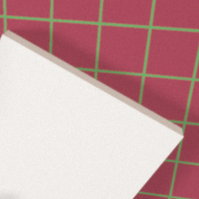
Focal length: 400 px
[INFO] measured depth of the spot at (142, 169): 181 millimetres
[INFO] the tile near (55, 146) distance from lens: 181 millimetres
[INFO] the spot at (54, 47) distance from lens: 170 millimetres
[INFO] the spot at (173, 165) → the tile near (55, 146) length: 54 millimetres
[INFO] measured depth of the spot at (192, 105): 175 millimetres
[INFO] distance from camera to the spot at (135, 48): 167 millimetres
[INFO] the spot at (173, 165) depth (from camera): 187 millimetres
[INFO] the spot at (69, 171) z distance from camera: 185 millimetres
